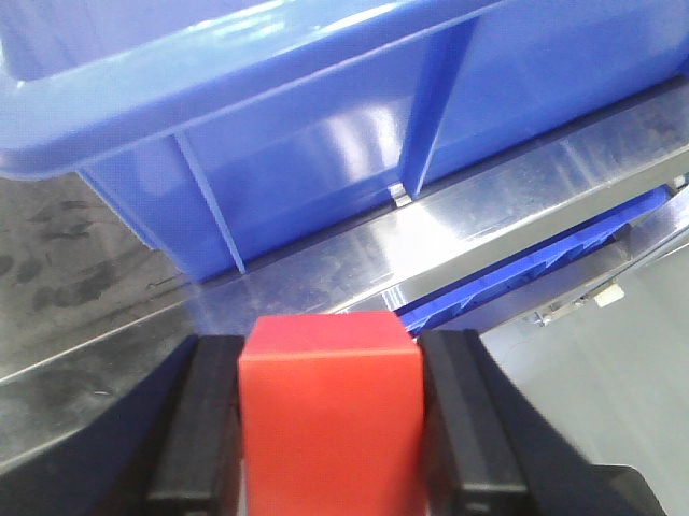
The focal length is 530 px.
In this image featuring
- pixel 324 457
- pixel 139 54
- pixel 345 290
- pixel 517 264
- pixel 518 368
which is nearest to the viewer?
pixel 324 457

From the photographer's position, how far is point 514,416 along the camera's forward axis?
0.282 ft

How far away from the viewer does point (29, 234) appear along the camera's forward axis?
293 mm

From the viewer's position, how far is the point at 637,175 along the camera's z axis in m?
0.290

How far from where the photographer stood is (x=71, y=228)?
29.5 cm

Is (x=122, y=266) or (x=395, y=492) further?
(x=122, y=266)

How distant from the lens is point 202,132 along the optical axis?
169 mm

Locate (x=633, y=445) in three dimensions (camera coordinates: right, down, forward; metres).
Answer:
(0.645, 0.440, 1.130)

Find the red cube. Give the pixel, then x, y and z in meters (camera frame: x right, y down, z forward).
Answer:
(325, 409), at (-0.001, 0.031, 0.097)

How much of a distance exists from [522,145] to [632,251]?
2.057ft

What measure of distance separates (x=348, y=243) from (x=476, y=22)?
0.131m

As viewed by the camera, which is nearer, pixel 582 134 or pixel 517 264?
pixel 582 134

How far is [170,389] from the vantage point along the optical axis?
0.090 metres

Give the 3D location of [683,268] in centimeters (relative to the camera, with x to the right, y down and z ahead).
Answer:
(85.1, 7.3, 128.0)

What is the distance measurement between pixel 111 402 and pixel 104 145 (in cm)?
15.2

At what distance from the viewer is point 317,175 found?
0.746 feet

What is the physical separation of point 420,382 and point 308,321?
28mm

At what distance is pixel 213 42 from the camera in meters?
0.137
